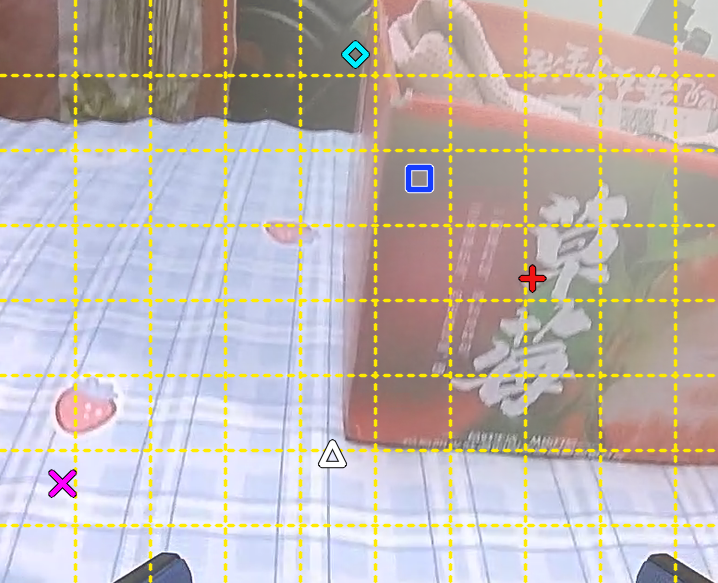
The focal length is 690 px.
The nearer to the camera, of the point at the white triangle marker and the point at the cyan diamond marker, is the point at the white triangle marker.
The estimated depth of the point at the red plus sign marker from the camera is 8.1 inches.
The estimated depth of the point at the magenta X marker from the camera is 8.5 inches.
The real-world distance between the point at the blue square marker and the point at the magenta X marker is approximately 6.1 inches.
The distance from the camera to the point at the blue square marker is 7.5 inches.
